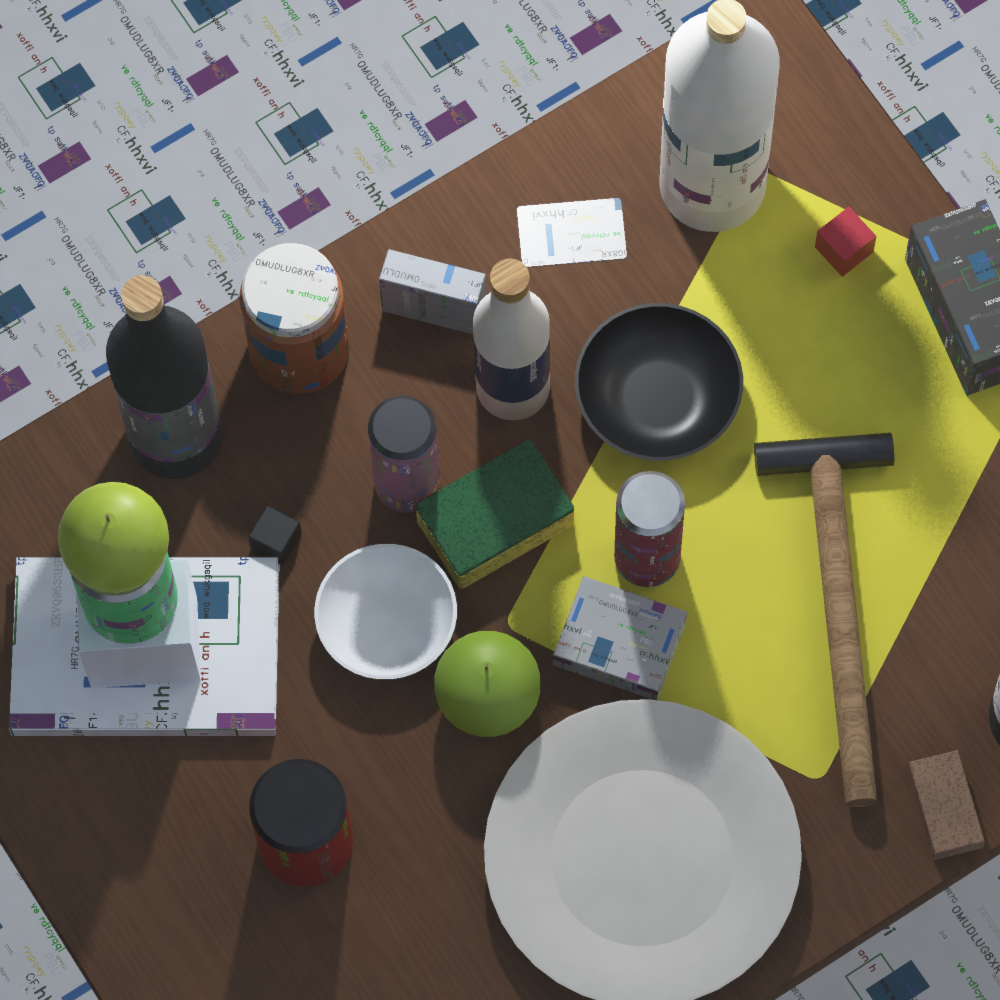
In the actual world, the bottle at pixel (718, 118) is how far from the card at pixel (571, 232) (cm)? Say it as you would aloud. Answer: twenty-five centimetres
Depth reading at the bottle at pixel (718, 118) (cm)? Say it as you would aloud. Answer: three hundred thirty centimetres
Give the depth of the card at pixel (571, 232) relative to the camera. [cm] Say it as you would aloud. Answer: three hundred fifty-one centimetres
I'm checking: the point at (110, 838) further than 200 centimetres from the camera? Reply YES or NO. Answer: YES
